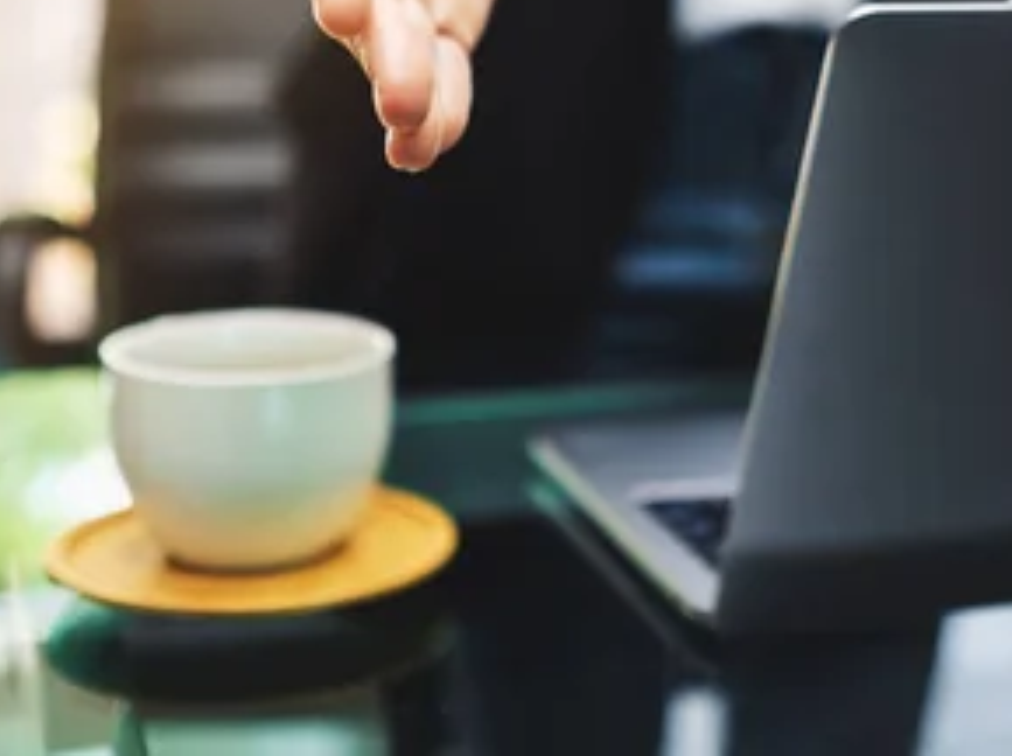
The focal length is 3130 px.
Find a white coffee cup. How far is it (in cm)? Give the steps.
Location: (250, 432)
Opposite edges: (113, 446), (390, 414)
Size in the image = √((390 − 113)² + (446 − 414)²) = 279 px
Physical size ≈ 9.2 cm
Distance = focal length × physical size ÷ size in the image = 3130 × 9.2 ÷ 279 = 103.2 cm
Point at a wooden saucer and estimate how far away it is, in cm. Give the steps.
Location: (302, 589)
Opposite edges: (50, 575), (456, 547)
Size in the image = √((456 − 50)² + (575 − 547)²) = 407 px
Physical size ≈ 13.6 cm
Distance = focal length × physical size ÷ size in the image = 3130 × 13.6 ÷ 407 = 104.6 cm
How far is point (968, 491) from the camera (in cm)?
100.4
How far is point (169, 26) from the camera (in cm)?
151.2
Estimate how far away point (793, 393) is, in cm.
95.9
